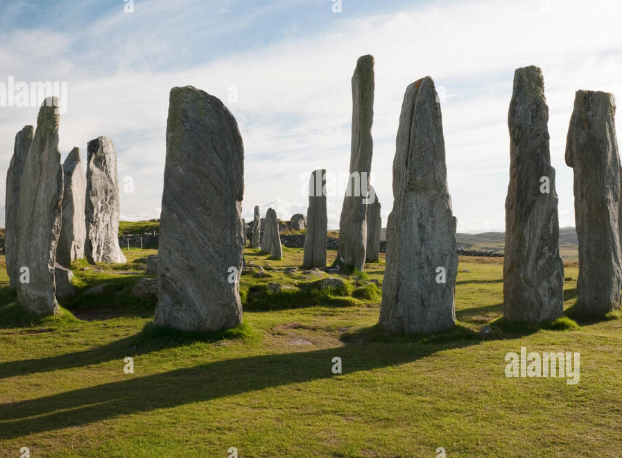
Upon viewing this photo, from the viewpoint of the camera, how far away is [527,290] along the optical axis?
12710 millimetres

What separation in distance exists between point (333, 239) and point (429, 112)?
34.9 m

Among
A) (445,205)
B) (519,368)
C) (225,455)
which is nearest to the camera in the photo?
(225,455)

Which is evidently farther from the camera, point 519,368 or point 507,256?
point 507,256

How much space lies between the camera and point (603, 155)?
14.3 m

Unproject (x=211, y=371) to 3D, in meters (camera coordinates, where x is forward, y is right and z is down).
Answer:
(10.06, -1.66, 2.38)

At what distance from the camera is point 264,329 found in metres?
13.1

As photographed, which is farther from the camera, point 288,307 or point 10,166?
point 10,166

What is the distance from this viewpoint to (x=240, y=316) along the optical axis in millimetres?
12467

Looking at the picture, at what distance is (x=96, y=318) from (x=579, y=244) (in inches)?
476

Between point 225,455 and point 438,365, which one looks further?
point 438,365

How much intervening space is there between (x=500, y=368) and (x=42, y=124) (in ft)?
37.2

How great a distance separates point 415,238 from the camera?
11.7 metres

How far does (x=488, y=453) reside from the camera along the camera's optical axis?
20.7 feet

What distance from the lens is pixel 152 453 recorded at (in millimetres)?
6417

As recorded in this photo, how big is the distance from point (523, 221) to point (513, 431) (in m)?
6.53

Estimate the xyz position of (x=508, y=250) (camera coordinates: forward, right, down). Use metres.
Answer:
(12.94, 4.36, 0.46)

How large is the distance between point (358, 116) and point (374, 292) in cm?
788

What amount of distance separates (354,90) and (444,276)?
1318 cm

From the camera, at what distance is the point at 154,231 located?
46862 mm

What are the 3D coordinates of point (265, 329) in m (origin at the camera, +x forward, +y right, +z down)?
(13.09, -0.97, 2.20)

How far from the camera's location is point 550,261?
1264cm

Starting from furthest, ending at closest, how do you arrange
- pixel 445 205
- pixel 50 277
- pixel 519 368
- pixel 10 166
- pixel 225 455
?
pixel 10 166 → pixel 50 277 → pixel 445 205 → pixel 519 368 → pixel 225 455
